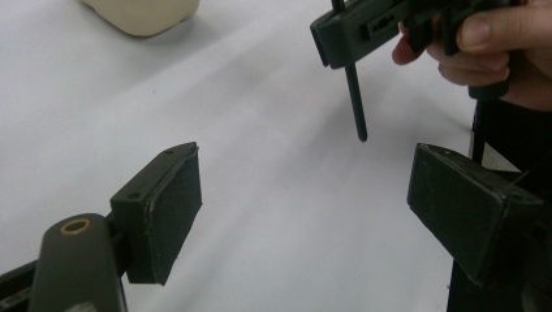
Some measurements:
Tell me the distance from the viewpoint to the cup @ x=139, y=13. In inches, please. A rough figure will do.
8
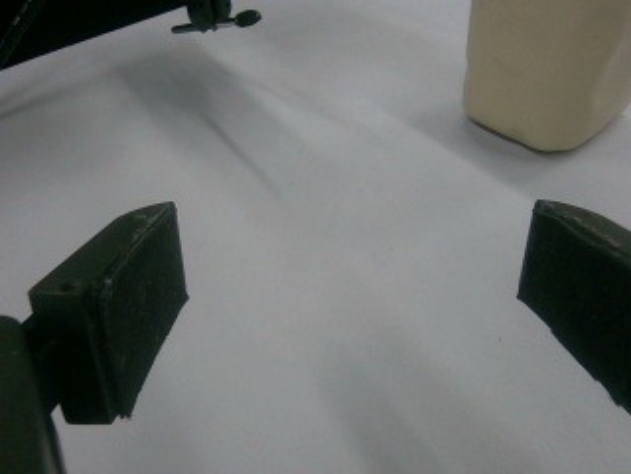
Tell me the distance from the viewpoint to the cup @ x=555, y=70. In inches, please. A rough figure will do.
8
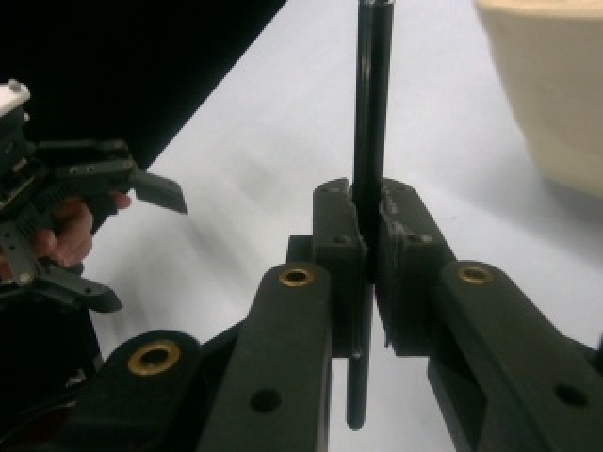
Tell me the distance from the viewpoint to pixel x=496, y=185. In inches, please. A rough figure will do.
8
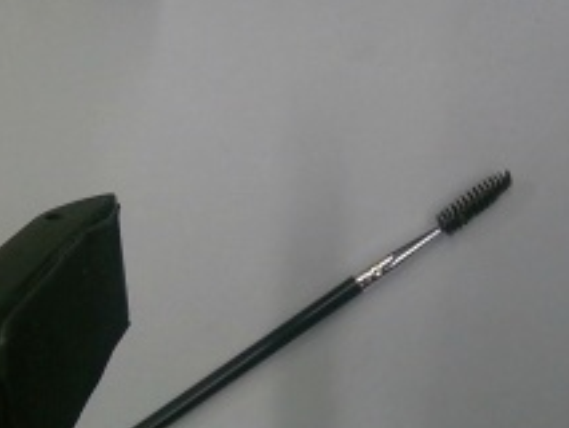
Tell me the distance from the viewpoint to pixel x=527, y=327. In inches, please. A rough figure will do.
7
